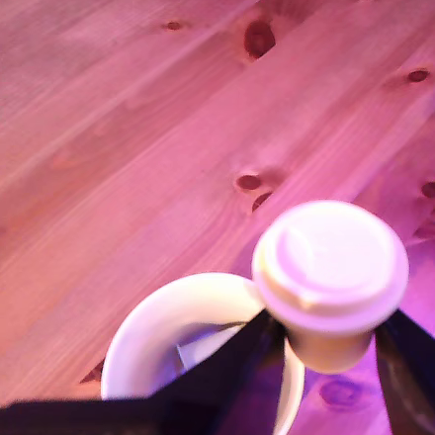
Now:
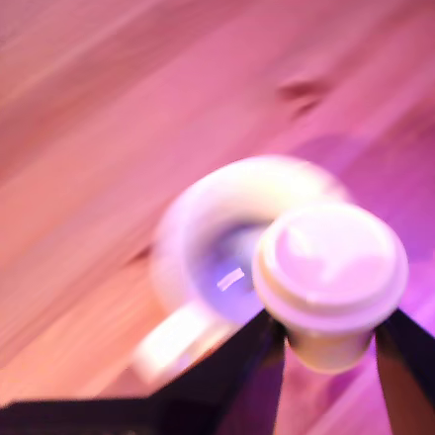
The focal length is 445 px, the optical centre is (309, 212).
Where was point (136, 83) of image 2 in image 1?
[95, 188]
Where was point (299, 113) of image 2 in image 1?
[255, 204]
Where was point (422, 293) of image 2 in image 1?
hidden
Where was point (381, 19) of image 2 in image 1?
[329, 107]
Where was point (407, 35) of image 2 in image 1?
[356, 120]
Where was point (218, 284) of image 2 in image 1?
hidden
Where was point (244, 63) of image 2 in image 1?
[200, 160]
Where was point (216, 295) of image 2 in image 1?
hidden
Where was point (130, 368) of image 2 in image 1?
out of view
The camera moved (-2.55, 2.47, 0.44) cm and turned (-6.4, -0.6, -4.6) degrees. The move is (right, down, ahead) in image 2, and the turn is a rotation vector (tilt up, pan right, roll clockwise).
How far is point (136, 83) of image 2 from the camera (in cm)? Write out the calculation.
Same point in image 1: (95, 188)
Lens distortion: small
Corrected for the turn = (95, 188) rotated by (6.4, 0.6, 4.6) degrees = (102, 121)
Disparity in y = 121 − 83 = 38 px
Pixels from centre = 121 − 212 = -91 px
Depth = (focal length × move down − pixels from centre × move ahead) ÷ disparity = (445 × 2.47 − (-91) × 0.44) ÷ 38 = (1099.15 − (-40.04)) ÷ 38 = 1139.19 ÷ 38 = 30.0 cm
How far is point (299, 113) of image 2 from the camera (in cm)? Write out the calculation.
Same point in image 1: (255, 204)
Lens distortion: small
Corrected for the turn = (255, 204) rotated by (6.4, 0.6, 4.6) degrees = (262, 150)
Disparity in x = 262 − 299 = -37 px
Pixels from centre = 262 − 309 = -47 px
Depth = (focal length × move right − pixels from centre × move ahead) ÷ disparity = (445 × (-2.55) − (-47) × 0.44) ÷ (-37) = (-1134.75 − (-20.68)) ÷ (-37) = -1114.07 ÷ (-37) = 30.1 cm
